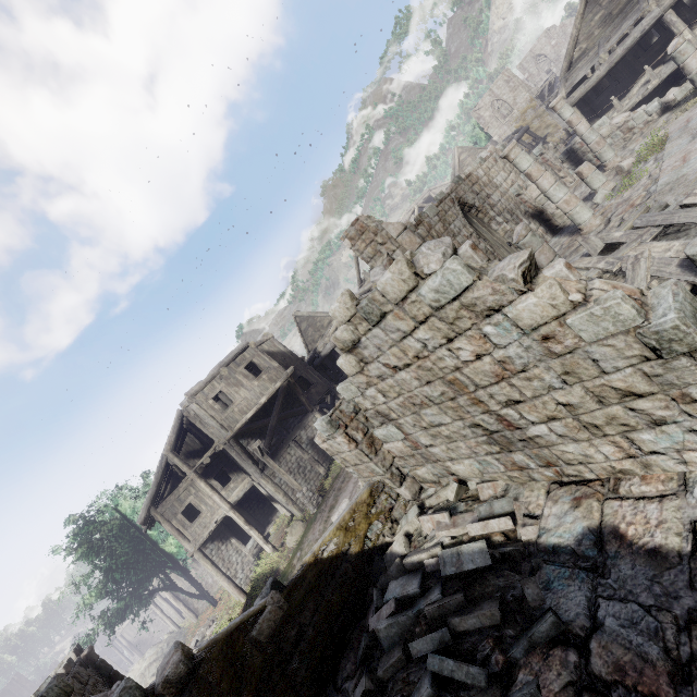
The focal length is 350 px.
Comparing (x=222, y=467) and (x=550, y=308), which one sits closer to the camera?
(x=550, y=308)

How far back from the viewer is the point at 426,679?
4320 mm

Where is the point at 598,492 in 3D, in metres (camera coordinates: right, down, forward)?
(3.29, 1.90, 4.59)

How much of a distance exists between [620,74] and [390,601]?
1055 inches

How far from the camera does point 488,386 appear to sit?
15.7 feet

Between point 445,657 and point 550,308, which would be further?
point 445,657

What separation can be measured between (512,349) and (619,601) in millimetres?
2771

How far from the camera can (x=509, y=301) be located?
3801 mm

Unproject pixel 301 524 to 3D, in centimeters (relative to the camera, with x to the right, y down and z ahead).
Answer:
(-244, 904, 1792)

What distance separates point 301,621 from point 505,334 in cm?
599

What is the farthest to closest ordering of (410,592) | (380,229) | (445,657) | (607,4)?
(607,4) → (380,229) → (410,592) → (445,657)

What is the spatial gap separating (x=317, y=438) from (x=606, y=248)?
28.1 ft

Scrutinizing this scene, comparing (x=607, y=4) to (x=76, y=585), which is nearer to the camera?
(x=607, y=4)

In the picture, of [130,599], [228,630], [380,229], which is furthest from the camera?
[130,599]

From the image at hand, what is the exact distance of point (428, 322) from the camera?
4.64m

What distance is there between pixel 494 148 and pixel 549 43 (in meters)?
62.6

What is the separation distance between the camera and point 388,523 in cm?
753

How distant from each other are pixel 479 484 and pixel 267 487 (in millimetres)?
16058

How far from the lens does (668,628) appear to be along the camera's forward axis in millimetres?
3119

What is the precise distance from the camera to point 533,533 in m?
4.89

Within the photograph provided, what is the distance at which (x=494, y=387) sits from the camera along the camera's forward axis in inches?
186

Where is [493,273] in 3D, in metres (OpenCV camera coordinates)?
(1.59, -0.82, 3.81)

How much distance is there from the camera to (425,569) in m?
5.44
